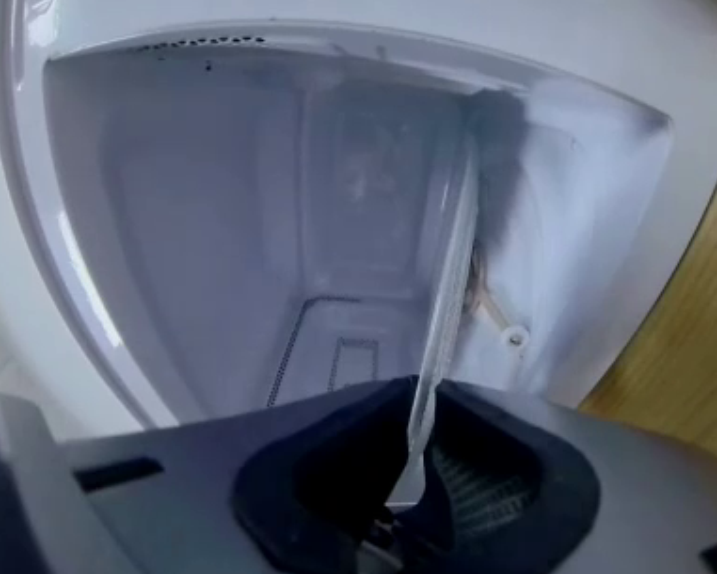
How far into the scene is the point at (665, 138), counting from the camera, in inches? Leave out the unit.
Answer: 1.5
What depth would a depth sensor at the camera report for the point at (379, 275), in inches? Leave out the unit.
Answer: 15.1
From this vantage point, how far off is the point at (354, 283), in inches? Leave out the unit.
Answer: 15.5
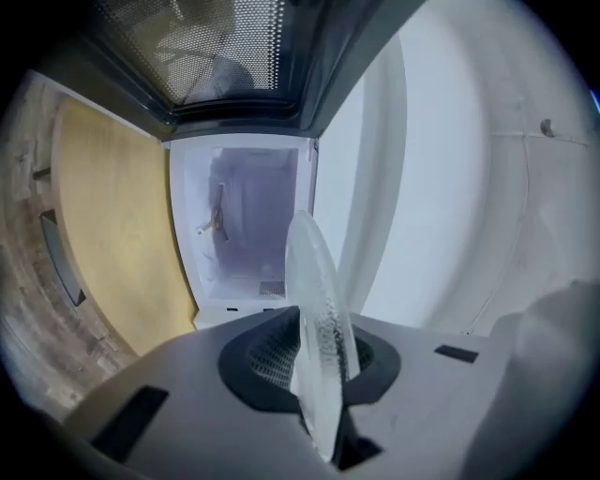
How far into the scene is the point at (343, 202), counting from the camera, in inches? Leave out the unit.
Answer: 27.8
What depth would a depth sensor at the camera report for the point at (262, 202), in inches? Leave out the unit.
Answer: 17.5
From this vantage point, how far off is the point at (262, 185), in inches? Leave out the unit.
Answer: 16.8
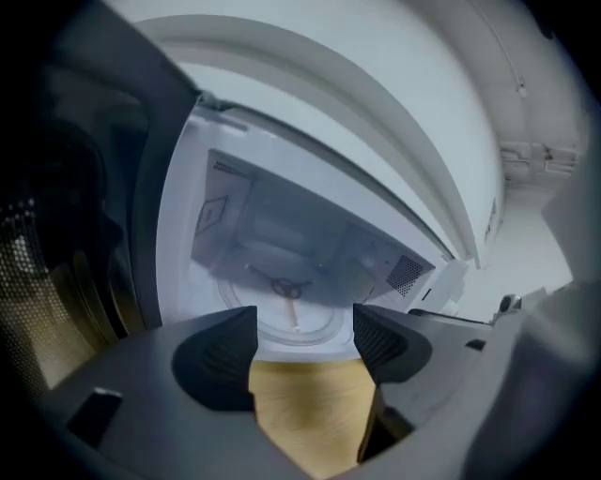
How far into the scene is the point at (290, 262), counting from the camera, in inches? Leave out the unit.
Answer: 14.4
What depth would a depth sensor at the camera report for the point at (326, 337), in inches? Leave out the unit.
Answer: 7.6
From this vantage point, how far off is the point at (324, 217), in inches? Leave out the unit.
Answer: 14.3
